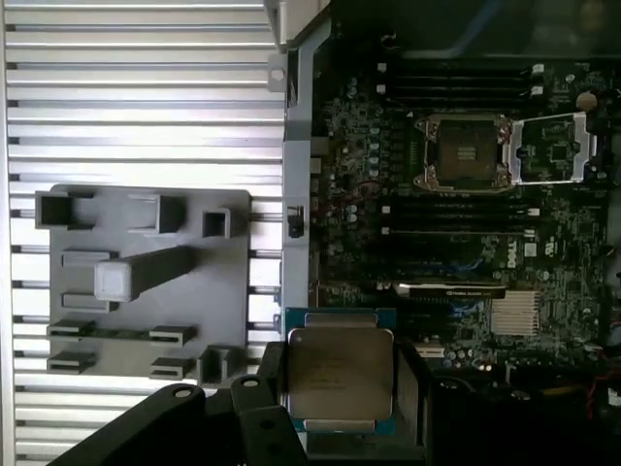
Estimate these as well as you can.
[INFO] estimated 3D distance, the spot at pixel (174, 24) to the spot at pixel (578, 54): 41cm
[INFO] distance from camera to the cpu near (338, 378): 16cm
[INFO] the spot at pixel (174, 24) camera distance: 40cm
